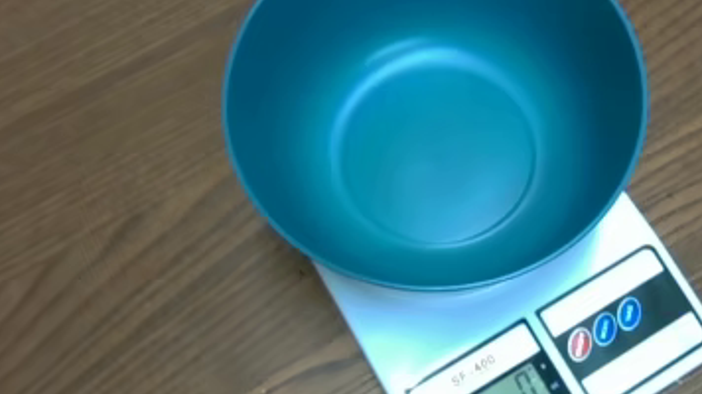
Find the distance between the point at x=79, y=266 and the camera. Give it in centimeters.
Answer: From the viewpoint of this photo, the point at x=79, y=266 is 36.8 cm away.
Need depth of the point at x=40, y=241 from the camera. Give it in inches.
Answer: The distance from the camera to the point at x=40, y=241 is 14.9 in.
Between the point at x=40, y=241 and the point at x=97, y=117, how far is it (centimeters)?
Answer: The distance from the point at x=97, y=117 to the point at x=40, y=241 is 7.8 cm.
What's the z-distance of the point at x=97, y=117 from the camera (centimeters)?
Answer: Looking through the camera, the point at x=97, y=117 is about 40.4 cm away.
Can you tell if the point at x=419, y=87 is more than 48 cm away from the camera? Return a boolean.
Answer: false
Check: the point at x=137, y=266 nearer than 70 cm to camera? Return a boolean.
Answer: true
